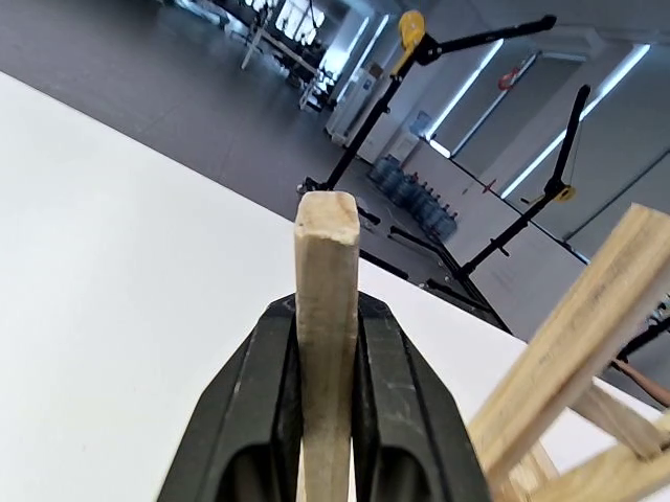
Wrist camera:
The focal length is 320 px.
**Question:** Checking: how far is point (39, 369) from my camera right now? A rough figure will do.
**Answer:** about 16 centimeters

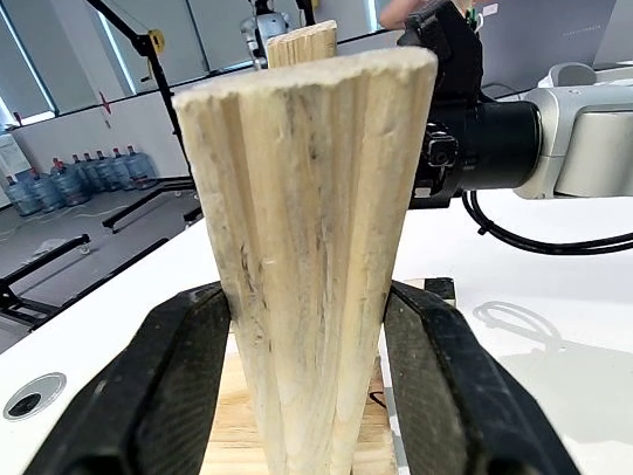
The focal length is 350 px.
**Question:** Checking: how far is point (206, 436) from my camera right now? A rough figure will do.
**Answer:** about 8 centimeters

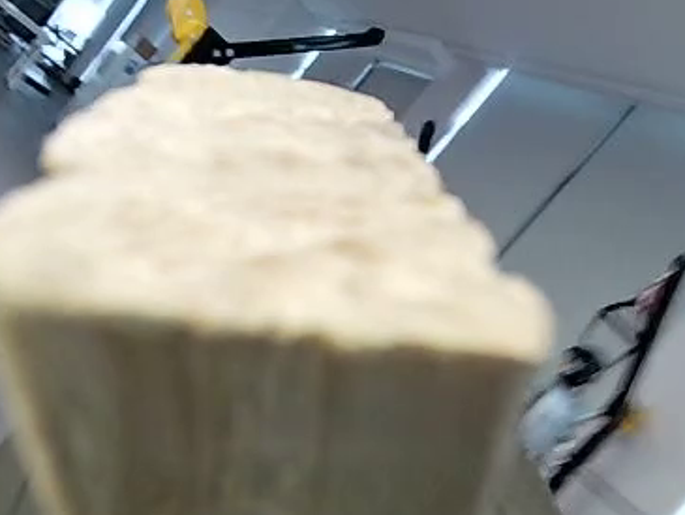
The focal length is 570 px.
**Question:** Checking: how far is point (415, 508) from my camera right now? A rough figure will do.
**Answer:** about 5 centimeters

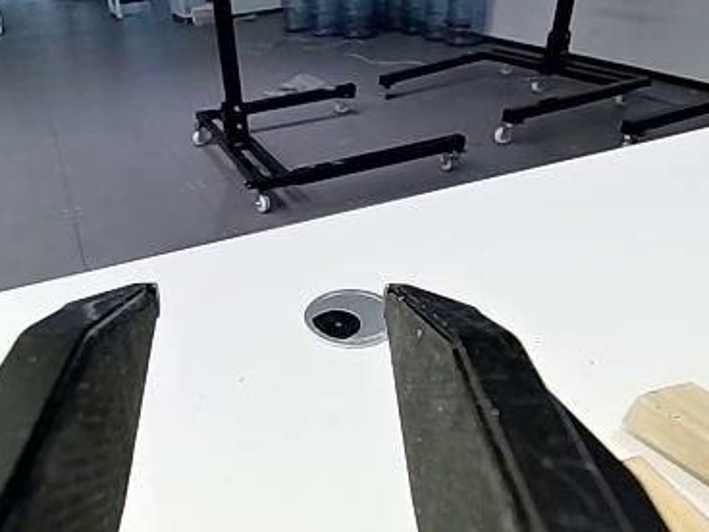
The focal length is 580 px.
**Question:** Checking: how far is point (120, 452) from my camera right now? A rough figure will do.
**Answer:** about 8 centimeters

